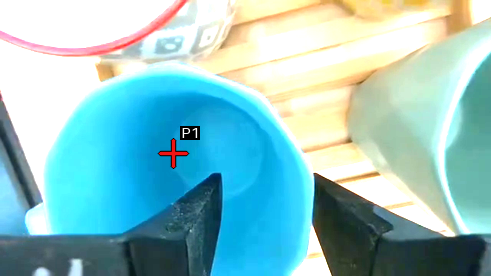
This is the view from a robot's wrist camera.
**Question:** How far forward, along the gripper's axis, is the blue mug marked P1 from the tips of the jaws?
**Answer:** Approx. 5.1 centimetres

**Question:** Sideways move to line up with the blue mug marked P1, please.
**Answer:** Left: 5.6 centimetres

